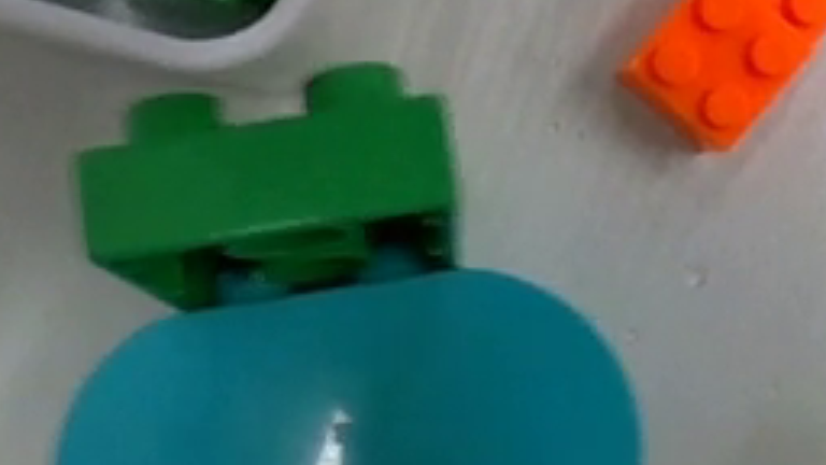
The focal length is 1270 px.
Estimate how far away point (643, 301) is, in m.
0.166
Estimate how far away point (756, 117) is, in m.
0.161
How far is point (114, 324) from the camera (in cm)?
16.8
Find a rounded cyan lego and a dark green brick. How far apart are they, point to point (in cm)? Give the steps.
Rounded cyan lego: pixel (346, 463), depth ~ 13.1 cm
Dark green brick: pixel (269, 179), depth ~ 10.9 cm
Offset in the image plane ~ 2.6 cm
Depth offset = 13.1 - 10.9 = 2.2 cm
Distance = sqrt(offset in the image plane**2 + depth offset**2) = sqrt(2.6**2 + 2.2**2) = 3.4 cm
